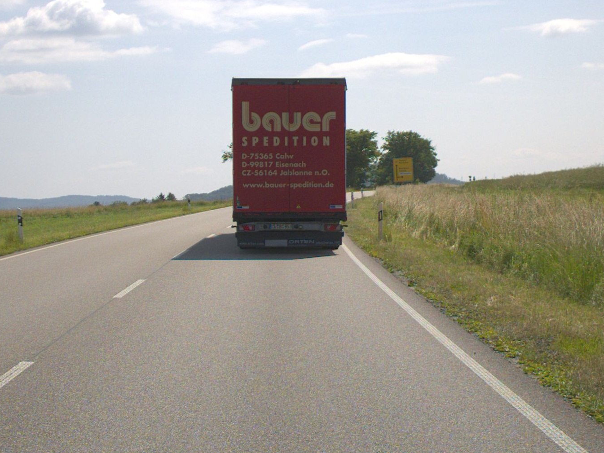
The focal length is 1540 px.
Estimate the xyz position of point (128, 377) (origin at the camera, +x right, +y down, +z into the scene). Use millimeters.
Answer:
(-1402, 1215, 12409)

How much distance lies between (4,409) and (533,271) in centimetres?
1579

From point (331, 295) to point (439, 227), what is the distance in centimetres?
2151

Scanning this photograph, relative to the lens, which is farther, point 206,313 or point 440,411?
point 206,313

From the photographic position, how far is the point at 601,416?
10.5 m

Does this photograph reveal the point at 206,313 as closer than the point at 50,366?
No

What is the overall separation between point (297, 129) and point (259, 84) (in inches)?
50.4

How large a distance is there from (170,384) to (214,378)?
16.7 inches

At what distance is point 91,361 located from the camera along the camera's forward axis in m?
13.6

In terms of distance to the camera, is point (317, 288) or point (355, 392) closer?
point (355, 392)

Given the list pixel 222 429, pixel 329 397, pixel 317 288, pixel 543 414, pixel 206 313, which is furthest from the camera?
pixel 317 288

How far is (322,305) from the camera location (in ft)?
65.7

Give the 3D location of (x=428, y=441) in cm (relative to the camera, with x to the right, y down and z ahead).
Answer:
(76, 130, 938)

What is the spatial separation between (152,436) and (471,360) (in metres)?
5.04

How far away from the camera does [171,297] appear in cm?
2144

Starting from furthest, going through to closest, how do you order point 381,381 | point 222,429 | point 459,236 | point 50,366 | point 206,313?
point 459,236 → point 206,313 → point 50,366 → point 381,381 → point 222,429

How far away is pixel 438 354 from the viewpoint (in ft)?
47.2

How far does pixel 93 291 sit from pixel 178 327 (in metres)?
6.01

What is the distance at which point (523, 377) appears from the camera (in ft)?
41.4

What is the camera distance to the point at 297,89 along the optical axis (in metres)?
33.6

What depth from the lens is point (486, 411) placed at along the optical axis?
10.8m

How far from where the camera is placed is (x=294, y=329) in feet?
54.8

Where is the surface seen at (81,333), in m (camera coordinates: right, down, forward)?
(-2.31, 1.12, 16.12)
